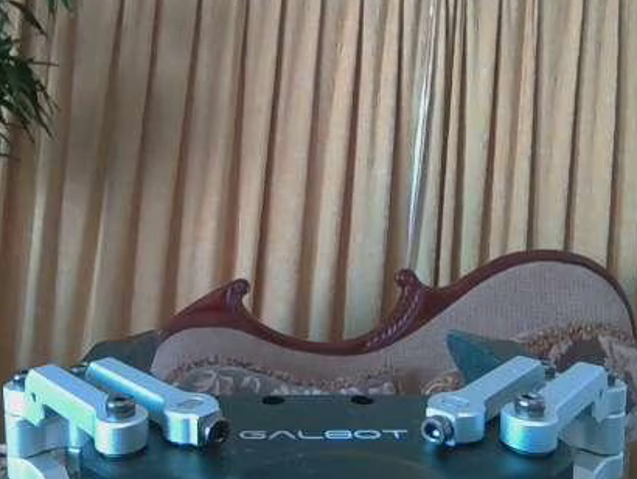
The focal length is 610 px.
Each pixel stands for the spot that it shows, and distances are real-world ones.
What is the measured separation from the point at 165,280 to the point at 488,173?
1468mm

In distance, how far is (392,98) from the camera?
2.610 metres

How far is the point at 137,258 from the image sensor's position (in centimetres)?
252.6

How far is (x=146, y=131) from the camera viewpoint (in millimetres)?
2503

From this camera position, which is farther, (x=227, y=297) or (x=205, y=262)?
(x=205, y=262)

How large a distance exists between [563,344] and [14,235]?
207.3 centimetres

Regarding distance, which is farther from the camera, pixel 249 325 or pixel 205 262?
pixel 205 262

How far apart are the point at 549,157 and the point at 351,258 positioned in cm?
99.1

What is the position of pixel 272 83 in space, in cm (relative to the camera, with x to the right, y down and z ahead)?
(-19.6, -66.3, 255.7)

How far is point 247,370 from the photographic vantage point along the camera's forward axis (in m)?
1.798

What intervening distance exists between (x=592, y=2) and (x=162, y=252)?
2.205m

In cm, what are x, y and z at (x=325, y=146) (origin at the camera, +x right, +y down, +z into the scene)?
(2.7, -39.3, 258.8)

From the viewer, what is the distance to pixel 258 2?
254.9cm

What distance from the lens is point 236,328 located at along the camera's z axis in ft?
6.564

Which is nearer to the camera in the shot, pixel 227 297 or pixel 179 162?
pixel 227 297

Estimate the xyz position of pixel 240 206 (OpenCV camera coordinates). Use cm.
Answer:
(-33.2, -14.2, 255.5)

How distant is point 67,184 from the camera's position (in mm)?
2462

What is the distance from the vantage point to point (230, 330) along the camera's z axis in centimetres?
198.7

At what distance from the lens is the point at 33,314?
243.0 centimetres

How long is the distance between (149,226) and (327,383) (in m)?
1.094

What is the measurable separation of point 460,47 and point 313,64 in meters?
0.662
